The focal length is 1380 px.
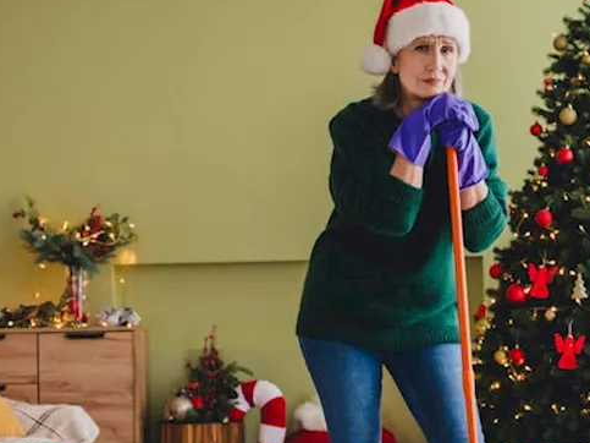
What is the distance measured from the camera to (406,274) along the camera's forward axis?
297 centimetres

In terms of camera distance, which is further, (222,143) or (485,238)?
(222,143)

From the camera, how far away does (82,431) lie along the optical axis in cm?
466

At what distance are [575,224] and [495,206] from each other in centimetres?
154

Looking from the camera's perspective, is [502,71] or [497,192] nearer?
[497,192]

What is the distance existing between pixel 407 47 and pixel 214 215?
274cm

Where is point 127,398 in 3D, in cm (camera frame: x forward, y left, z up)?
(515, 63, -67)

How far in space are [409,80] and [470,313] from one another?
263cm

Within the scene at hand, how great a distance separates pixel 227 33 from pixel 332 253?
9.44ft

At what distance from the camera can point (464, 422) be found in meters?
2.97

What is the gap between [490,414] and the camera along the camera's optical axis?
4509 millimetres

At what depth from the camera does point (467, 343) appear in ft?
9.30

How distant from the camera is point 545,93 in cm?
461

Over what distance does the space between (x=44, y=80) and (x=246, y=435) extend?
5.57ft

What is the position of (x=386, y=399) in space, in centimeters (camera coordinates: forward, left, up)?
(564, -38, -73)

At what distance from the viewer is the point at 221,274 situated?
18.6 ft

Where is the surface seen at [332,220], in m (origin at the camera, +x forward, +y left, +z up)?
(3.05, -0.08, 0.00)

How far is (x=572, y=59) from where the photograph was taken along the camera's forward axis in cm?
456

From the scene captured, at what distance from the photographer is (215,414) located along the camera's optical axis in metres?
5.32

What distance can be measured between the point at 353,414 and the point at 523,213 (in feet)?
5.69
